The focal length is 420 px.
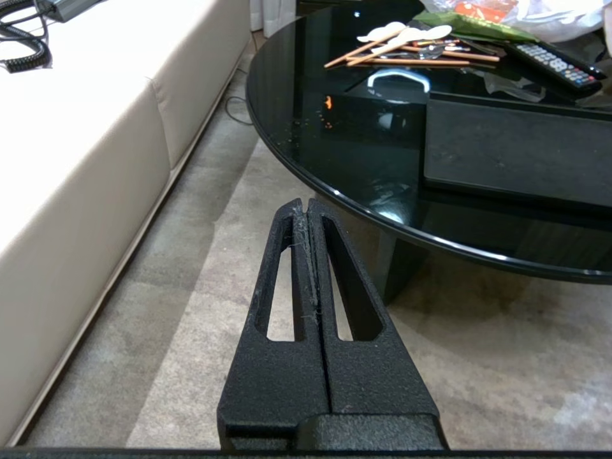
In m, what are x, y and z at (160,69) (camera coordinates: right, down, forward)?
(-0.341, -0.371, 0.945)

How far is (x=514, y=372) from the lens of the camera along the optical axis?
88.4 cm

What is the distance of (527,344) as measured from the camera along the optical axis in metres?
0.93

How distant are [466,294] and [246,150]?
81.7 centimetres

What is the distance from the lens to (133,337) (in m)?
0.90

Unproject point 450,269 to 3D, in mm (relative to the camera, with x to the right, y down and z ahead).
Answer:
(355, 102, 1070)

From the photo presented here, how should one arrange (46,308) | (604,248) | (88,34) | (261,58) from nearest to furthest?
1. (604,248)
2. (46,308)
3. (261,58)
4. (88,34)

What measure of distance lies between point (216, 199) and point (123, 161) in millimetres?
415

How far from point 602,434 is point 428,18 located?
93.1 centimetres

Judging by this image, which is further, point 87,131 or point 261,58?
point 261,58

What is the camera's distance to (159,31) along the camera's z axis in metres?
1.05

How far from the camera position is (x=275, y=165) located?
4.423ft

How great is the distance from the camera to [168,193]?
1.25 meters

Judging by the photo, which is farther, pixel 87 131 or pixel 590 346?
pixel 590 346

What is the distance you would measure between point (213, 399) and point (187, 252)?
405 mm

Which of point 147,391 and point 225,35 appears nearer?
point 147,391

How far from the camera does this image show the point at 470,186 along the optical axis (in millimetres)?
587

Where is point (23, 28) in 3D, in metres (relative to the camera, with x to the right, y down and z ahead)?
(-0.729, -0.521, 1.014)

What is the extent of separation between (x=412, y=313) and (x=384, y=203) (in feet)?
1.56

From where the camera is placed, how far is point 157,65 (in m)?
0.94

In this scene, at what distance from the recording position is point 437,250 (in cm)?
52.8

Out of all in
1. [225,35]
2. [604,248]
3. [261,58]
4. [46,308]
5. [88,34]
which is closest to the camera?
[604,248]

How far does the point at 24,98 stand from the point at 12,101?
2.3 cm
